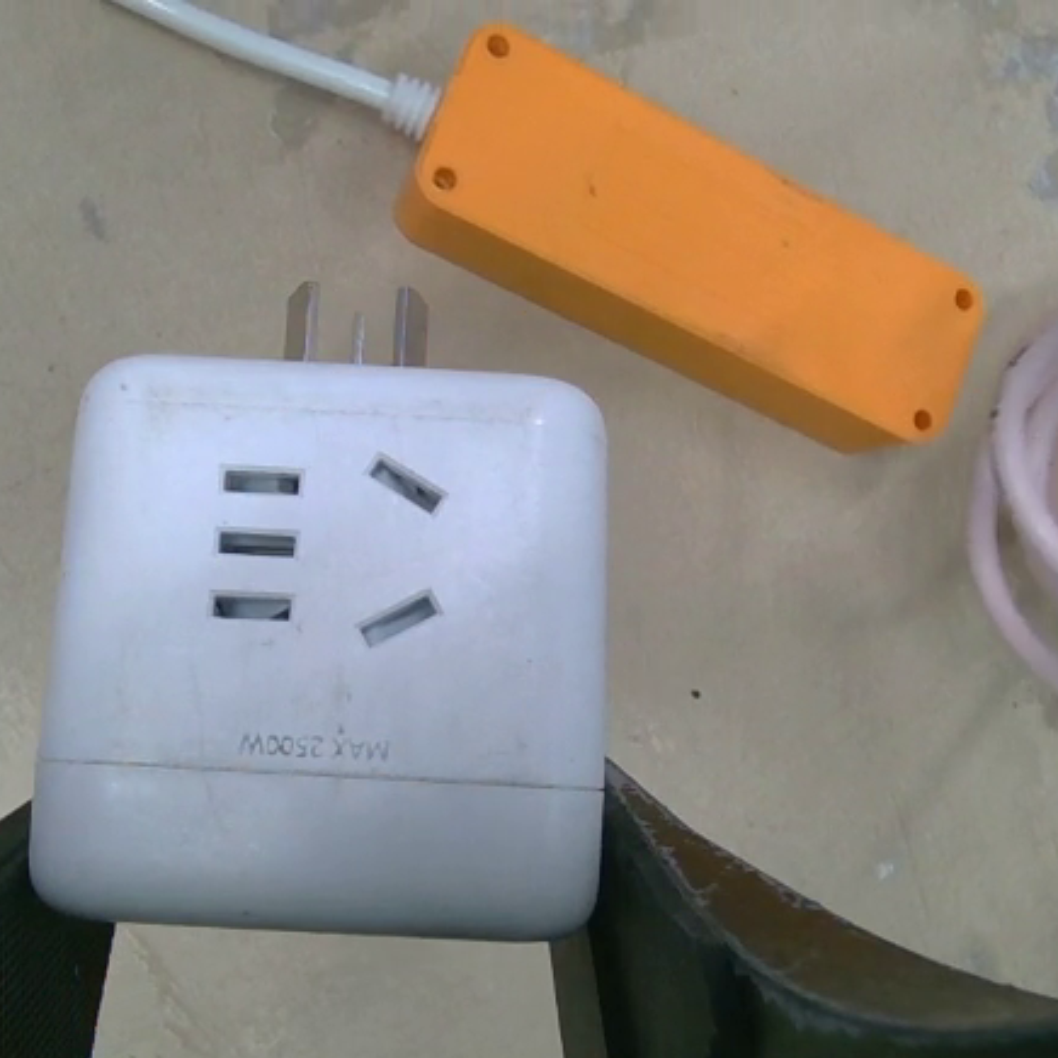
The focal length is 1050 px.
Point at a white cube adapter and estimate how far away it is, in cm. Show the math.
Position in the image: (323, 770)
Edge pixels: (311, 930), (338, 365)
Size in pixels = sqrt((338 - 311)**2 + (930 - 365)**2) = 566 px
True size ~ 5.5 cm
Distance from the camera = focal length * true size / size in pixels = 1050 * 5.5 / 566 = 10.2 cm
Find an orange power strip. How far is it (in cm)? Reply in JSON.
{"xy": [581, 195], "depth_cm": 25.8}
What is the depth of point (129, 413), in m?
0.10
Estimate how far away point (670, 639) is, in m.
0.30
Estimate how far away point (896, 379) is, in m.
0.28
